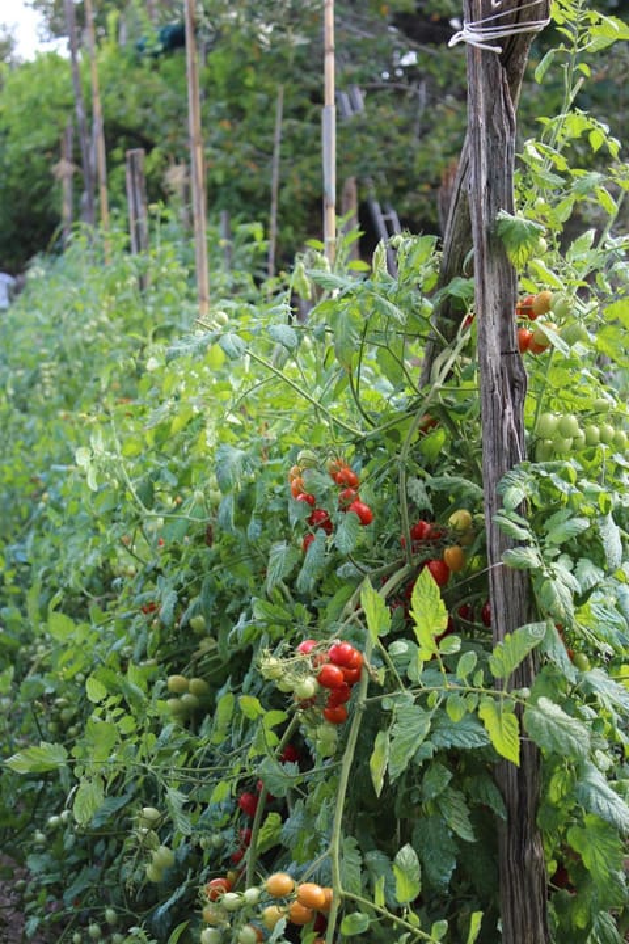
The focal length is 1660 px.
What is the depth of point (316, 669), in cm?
201.0
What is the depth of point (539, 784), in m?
2.113
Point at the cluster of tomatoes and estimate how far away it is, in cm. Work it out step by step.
Position in the image: (317, 686)
Edges: (307, 639), (333, 753)
Size in the image = √((333 - 307)² + (753 - 639)²) = 117 px
Physical size ≈ 14.3 cm
Distance from the camera = focal length × physical size / size in the image = 1660 × 14.3 / 117 = 202.9 cm
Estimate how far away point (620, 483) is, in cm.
221.4
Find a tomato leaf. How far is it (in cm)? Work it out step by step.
Position in the image: (427, 614)
Edges: (425, 568), (429, 658)
Size in the image = √((429 - 425)² + (658 - 568)²) = 90 px
Physical size ≈ 10.7 cm
Distance from the camera = focal length × physical size / size in the image = 1660 × 10.7 / 90 = 197.4 cm
